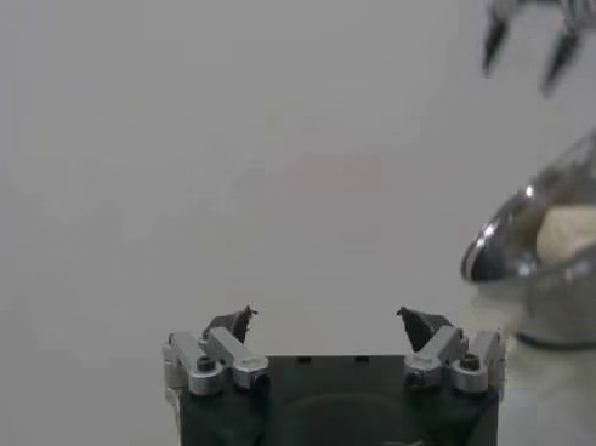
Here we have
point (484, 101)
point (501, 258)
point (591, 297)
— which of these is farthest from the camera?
point (484, 101)

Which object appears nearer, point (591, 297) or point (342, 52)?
point (591, 297)

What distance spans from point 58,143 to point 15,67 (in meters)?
0.149

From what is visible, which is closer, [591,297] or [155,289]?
[591,297]

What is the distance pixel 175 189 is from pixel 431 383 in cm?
59.1

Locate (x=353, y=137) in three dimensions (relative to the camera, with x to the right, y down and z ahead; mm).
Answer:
(92, -140, 654)

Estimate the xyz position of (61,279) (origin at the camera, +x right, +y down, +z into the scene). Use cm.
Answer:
(-39.9, 9.5, 67.5)

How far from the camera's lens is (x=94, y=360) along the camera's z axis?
67.1cm

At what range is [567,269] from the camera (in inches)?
10.79

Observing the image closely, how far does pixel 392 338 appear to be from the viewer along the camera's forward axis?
641 millimetres

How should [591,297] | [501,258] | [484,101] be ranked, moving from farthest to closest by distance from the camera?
1. [484,101]
2. [501,258]
3. [591,297]

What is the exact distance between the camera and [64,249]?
2.218 ft

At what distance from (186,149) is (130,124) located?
10.5 cm

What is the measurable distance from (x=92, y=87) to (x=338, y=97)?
41.4 cm

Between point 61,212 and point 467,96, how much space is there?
0.703m

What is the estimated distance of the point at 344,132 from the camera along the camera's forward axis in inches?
25.81

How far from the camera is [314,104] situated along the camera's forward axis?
66.0 centimetres

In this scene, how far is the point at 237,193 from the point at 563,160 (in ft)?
1.513

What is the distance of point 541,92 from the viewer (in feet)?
2.080

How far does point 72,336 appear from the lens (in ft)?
2.209

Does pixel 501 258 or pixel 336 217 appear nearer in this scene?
pixel 501 258

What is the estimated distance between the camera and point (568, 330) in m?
0.298

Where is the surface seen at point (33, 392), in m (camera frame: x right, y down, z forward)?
(-0.446, 0.285, 0.674)
